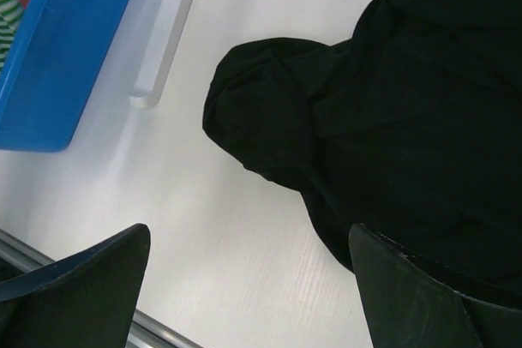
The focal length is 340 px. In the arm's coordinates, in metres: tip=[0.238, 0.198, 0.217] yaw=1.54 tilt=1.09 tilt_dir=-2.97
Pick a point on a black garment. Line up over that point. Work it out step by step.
Black garment: pixel (397, 125)
Where the gripper would land: (322, 237)
Error right in the picture ≈ 0.073 m
Error up in the picture ≈ 0.095 m
Picture right, in the arm's axes = (cos(yaw), sin(yaw)) = (cos(1.54), sin(1.54)) = (0.031, 1.000)
Picture up, in the arm's axes = (-sin(yaw), cos(yaw)) = (-1.000, 0.031)
Move = error right × picture right + error up × picture up = 0.073 × (0.031, 1.000) + 0.095 × (-1.000, 0.031) = (-0.093, 0.076) m
Goal = tip + move = (0.238, 0.198) + (-0.093, 0.076) = (0.145, 0.274) m
Length of the move = √((-0.093)² + 0.076²) = 0.120 m
Lined up already (within 0.02 m)? 0.120 ≥ 0.02, so no
